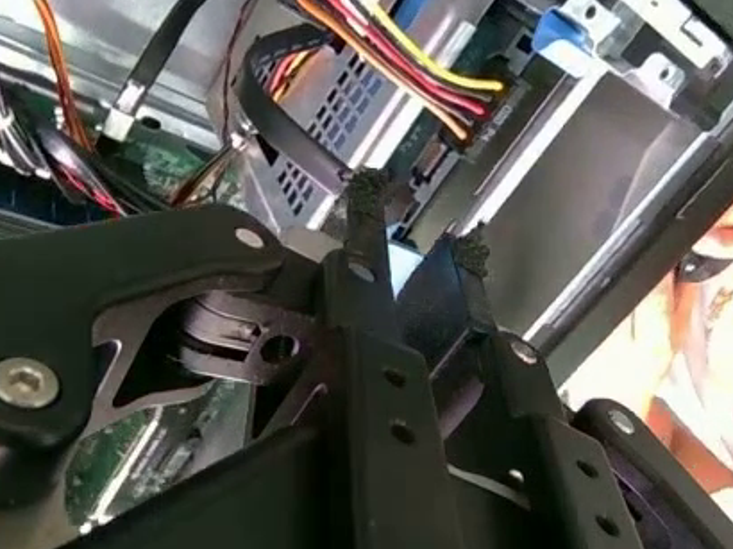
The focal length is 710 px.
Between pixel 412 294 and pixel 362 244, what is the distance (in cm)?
2.8

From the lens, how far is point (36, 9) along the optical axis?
256 millimetres

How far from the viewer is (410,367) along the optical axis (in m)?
0.094

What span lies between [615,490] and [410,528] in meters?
0.035

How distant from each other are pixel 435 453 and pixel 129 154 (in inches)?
10.51

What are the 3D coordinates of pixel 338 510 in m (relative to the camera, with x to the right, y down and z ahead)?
(-0.003, 0.024, 0.072)

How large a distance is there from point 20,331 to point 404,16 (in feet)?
0.559

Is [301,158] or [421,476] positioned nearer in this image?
[421,476]

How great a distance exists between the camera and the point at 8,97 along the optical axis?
0.221 m

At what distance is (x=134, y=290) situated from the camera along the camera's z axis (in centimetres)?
8.7

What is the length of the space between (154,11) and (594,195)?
19.1cm

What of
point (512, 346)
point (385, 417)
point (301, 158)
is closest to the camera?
point (385, 417)

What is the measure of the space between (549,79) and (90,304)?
0.498 ft

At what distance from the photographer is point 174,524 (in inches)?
2.57

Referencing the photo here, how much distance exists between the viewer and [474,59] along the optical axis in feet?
0.624

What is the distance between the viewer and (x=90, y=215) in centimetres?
29.5

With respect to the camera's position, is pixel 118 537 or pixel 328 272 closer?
pixel 118 537

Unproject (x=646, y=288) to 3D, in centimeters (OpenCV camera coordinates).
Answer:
(9.1, 0.5, 23.4)

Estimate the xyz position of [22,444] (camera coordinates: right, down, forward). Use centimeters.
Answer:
(-3.1, 1.5, 6.3)

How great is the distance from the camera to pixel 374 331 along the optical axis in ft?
0.340

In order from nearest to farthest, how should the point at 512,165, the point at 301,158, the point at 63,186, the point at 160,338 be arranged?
the point at 160,338, the point at 301,158, the point at 512,165, the point at 63,186

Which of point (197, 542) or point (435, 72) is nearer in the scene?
point (197, 542)

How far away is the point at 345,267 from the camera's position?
0.387ft
